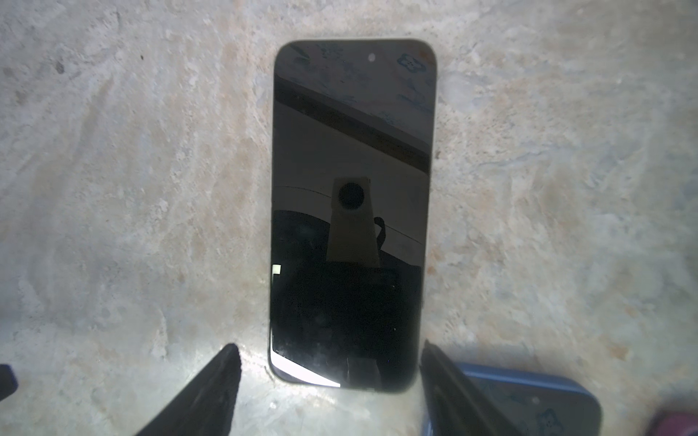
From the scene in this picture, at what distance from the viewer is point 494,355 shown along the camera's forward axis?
0.384ft

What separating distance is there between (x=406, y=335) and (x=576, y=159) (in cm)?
10.7

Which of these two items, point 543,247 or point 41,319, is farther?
point 41,319

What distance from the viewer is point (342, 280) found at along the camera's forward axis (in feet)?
0.371

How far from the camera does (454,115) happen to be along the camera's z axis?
11.3 centimetres

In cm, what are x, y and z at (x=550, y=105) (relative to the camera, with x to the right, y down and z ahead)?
(9.8, -4.8, 10.9)

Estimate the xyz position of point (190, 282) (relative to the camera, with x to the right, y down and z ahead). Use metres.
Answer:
(-0.072, 0.030, 0.125)

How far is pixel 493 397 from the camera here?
0.107m

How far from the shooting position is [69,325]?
0.132m

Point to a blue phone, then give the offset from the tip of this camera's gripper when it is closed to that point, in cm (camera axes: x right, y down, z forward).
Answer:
(529, 400), offset (8.8, 2.4, 1.2)

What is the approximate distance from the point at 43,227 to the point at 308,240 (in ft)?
0.470

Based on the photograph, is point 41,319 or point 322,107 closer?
point 322,107

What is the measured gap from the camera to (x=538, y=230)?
0.112 metres

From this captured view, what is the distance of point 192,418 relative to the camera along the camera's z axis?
0.207 ft

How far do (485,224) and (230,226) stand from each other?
0.123m

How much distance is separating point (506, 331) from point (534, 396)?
2.5cm

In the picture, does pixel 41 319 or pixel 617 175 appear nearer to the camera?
pixel 617 175

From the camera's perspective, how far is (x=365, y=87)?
105mm
